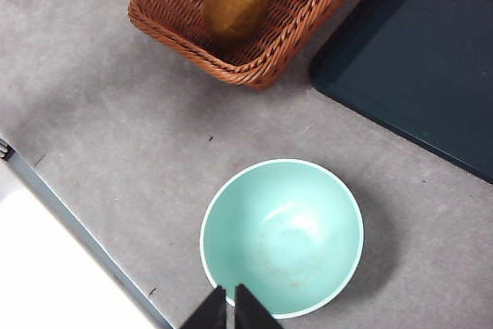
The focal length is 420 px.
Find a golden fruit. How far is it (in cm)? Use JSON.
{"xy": [239, 6], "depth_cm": 39.8}
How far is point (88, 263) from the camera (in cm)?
41.1
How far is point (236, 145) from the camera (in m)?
0.405
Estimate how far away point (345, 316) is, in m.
0.319
